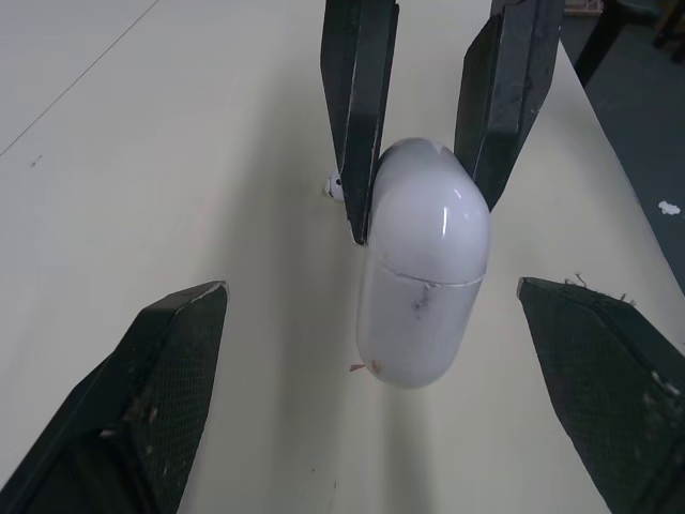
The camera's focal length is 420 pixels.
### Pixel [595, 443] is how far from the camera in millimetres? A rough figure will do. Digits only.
71

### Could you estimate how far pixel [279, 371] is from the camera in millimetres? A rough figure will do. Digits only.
180

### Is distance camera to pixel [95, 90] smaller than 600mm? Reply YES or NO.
YES

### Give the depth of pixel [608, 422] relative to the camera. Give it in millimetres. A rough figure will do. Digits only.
68

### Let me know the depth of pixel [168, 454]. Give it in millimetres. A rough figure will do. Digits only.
65

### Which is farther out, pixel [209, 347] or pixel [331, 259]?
pixel [331, 259]

